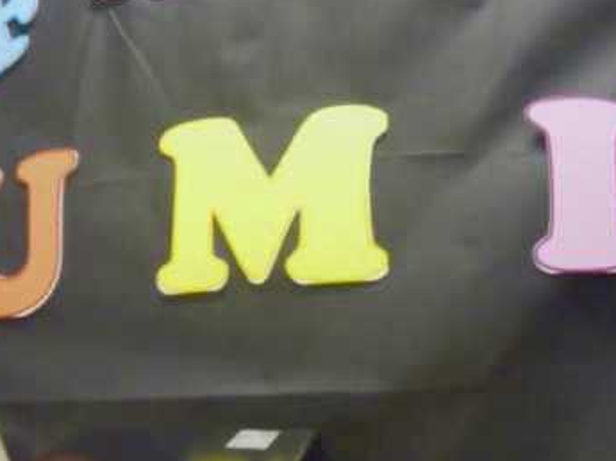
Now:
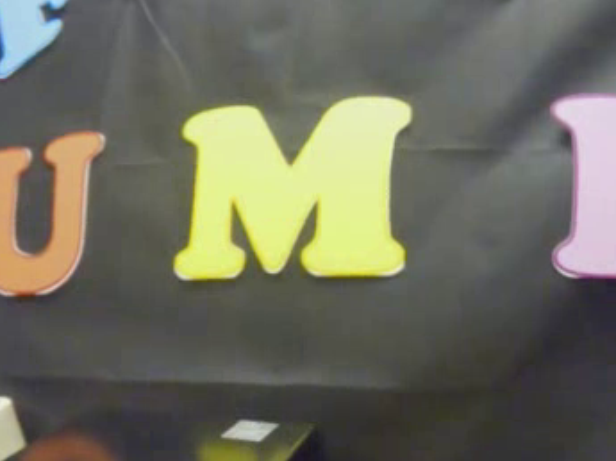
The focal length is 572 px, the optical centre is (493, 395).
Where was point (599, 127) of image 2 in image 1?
[571, 128]
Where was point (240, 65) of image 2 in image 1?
[214, 77]
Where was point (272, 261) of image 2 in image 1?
[256, 272]
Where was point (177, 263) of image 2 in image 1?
[159, 278]
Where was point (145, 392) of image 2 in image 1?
[133, 408]
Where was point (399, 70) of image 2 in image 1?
[373, 78]
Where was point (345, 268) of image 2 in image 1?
[330, 275]
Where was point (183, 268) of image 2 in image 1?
[165, 283]
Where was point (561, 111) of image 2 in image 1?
[534, 113]
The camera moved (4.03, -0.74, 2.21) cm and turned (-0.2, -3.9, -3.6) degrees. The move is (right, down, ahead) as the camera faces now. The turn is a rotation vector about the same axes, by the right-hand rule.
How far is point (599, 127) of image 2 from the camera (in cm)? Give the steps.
Same point in image 1: (571, 128)
Lens distortion: too large to triangulate
Depth ≈ 71.0 cm
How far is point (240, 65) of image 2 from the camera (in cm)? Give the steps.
Same point in image 1: (214, 77)
Lens distortion: too large to triangulate
Depth ≈ 68.4 cm
